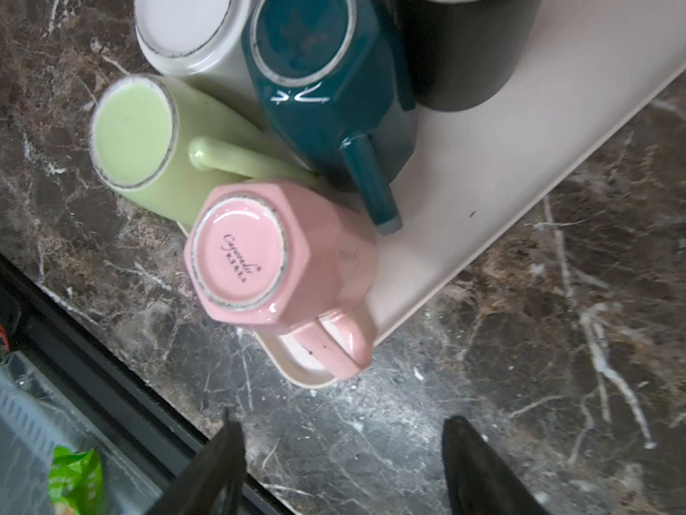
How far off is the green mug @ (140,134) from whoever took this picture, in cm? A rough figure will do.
roughly 16cm
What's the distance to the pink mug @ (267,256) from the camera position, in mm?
roughly 131mm
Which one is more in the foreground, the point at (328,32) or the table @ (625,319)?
the point at (328,32)
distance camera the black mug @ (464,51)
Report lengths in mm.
roughly 164mm
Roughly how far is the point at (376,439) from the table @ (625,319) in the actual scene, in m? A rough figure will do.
roughly 0.18m
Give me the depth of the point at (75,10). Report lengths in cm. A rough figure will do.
roughly 32cm
